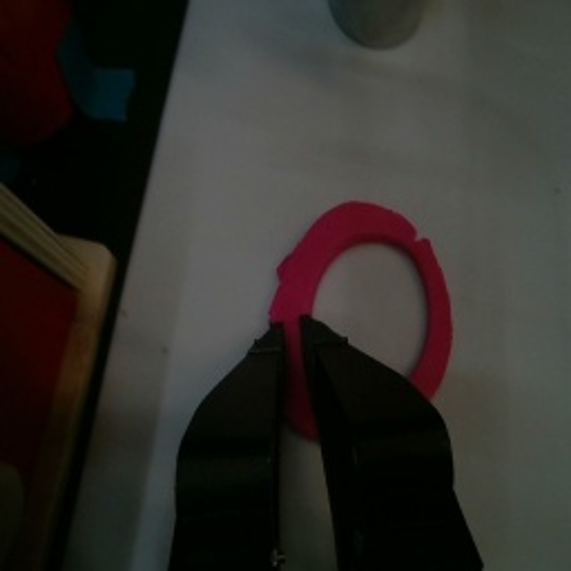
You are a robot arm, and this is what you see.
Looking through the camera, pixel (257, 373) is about 0.10 meters away.
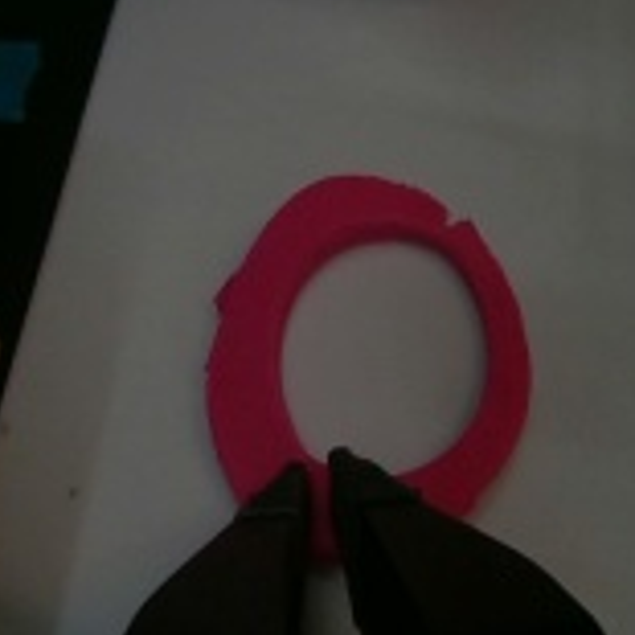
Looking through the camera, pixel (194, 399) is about 0.15 meters away.
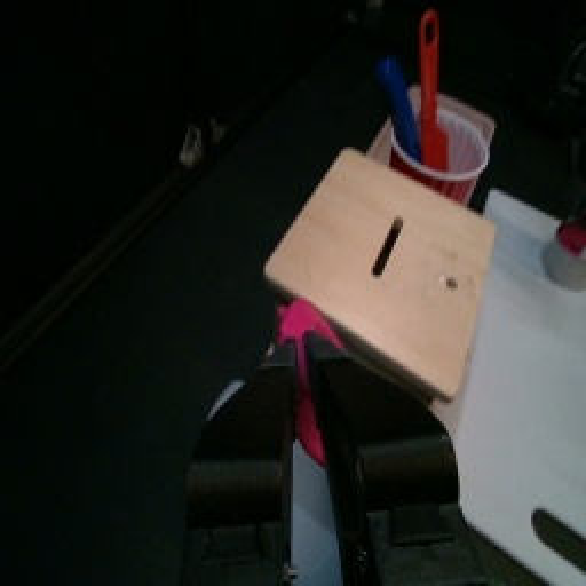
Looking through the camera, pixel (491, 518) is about 0.30 meters away.
